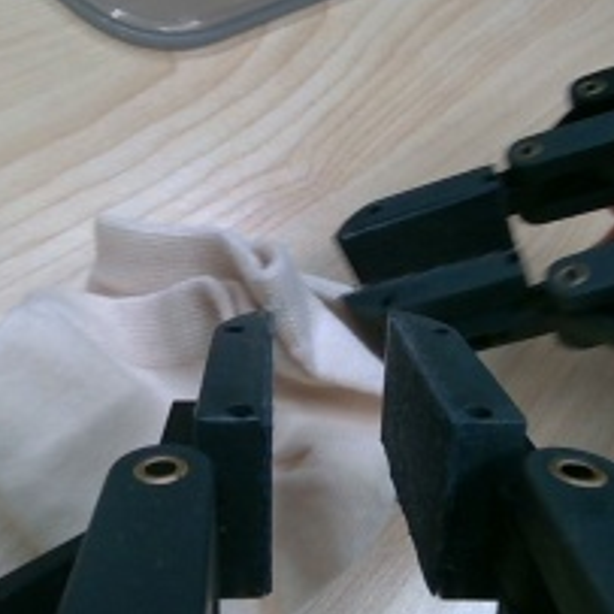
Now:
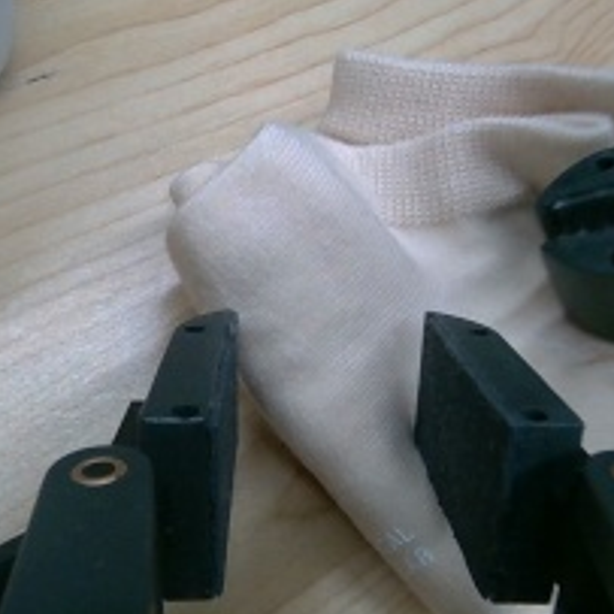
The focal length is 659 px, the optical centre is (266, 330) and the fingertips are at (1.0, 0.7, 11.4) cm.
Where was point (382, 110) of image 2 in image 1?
[135, 265]
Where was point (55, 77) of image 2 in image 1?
out of view
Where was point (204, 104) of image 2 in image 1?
out of view
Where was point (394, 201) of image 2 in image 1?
[145, 347]
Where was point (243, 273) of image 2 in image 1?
[2, 438]
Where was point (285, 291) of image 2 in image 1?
[44, 448]
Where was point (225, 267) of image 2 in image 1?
out of view
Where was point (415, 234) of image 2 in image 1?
[163, 374]
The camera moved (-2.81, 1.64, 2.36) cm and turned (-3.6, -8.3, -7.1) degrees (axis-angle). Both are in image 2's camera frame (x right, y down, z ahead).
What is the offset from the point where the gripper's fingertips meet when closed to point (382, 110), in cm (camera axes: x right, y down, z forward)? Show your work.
Match in image 1: (135, 265)
Lens distortion: small
Without the rotation = (135, 265) rotated by (3.6, 8.3, 7.1) degrees = (243, 215)
Disparity in x = 243 - 382 = -139 px
Pixels from centre = 243 - 266 = -23 px
Depth = (focal length · move right - pixels from centre · move ahead) / disparity = (659 · (-2.81) - (-23) · 2.36) / (-139) = (-1851.79 - (-54.28)) / (-139) = -1797.51 / (-139) = 12.9 cm
Right of the camera = (x - centre x) · depth / focal length = (382 - 266) · 12.9 / 659 = 2.3 cm
Down from the camera = (y - centre y) · depth / focal length = (110 - 330) · 12.9 / 659 = -4.3 cm
From the fingertips = (right, down, depth) - fingertips = (2.3, -4.3, 12.9) - (1.0, 0.7, 11.4) = (1.3, -5.0, 1.5) cm
Would the fingertips close on that exact spot? no
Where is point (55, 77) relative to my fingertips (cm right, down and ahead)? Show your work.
Match in image 1: out of view, so can't triangulate
Depth ≈ 14.8 cm
Right of the camera = (x - centre x) · depth / focal length = (55 - 266) · 14.8 / 659 = -4.7 cm
Down from the camera = (y - centre y) · depth / focal length = (77 - 330) · 14.8 / 659 = -5.7 cm
From the fingertips = (right, down, depth) - fingertips = (-4.7, -5.7, 14.8) - (1.0, 0.7, 11.4) = (-5.7, -6.4, 3.4) cm
Would the fingertips close on that exact spot? no
